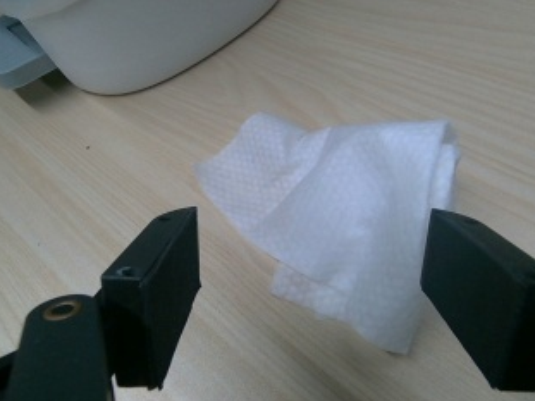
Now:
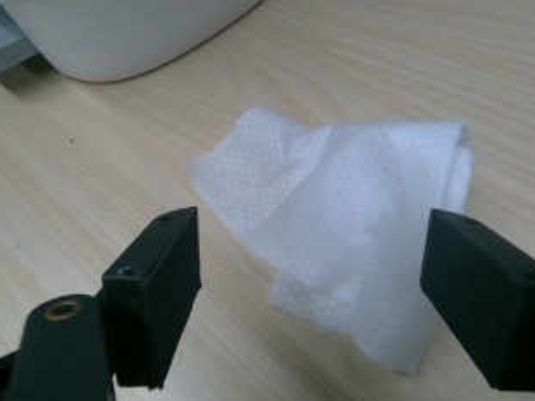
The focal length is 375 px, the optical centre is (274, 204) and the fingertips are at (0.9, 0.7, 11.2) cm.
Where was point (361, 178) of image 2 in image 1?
[355, 175]
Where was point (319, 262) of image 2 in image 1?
[317, 253]
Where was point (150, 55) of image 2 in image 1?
[160, 68]
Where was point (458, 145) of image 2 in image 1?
[442, 141]
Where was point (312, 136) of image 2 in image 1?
[311, 139]
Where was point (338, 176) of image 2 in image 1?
[334, 174]
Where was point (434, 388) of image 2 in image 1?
[426, 369]
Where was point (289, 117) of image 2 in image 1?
[290, 122]
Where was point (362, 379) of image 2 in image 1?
[358, 362]
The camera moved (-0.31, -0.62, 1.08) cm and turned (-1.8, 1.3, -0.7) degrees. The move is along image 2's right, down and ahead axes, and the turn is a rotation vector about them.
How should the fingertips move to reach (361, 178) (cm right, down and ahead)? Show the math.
Match in image 1: (355, 175)
Lens distortion: small
Without the rotation = (355, 175) rotated by (1.8, -1.3, 0.7) degrees = (347, 164)
Disparity in x = 347 - 361 = -14 px
Pixels from centre = 347 - 274 = 73 px
Depth = (focal length * move right - pixels from centre * move ahead) / disparity = (375 * (-0.31) - 73 * 1.08) / (-14) = (-116.25 - 78.84) / (-14) = -195.09 / (-14) = 13.9 cm
Right of the camera = (x - centre x) * depth / focal length = (361 - 274) * 13.9 / 375 = 3.2 cm
Down from the camera = (y - centre y) * depth / focal length = (178 - 204) * 13.9 / 375 = -1.0 cm
Offset = (right, down, depth) - fingertips = (3.2, -1.0, 13.9) - (0.9, 0.7, 11.2) = (2.3, -1.7, 2.7) cm
Between the fingers? no
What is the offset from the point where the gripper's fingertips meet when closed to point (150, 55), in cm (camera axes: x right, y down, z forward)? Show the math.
Match in image 1: (160, 68)
Lens distortion: small
Without the rotation = (160, 68) rotated by (1.8, -1.3, 0.7) degrees = (151, 52)
Disparity in y = 52 - 55 = -3 px, too small to triangulate
Estimated depth ≈ 20.5 cm
Right of the camera = (x - centre x) * depth / focal length = (150 - 274) * 20.5 / 375 = -6.8 cm
Down from the camera = (y - centre y) * depth / focal length = (55 - 204) * 20.5 / 375 = -8.1 cm
Offset = (right, down, depth) - fingertips = (-6.8, -8.1, 20.5) - (0.9, 0.7, 11.2) = (-7.7, -8.8, 9.3) cm
Between the fingers? no
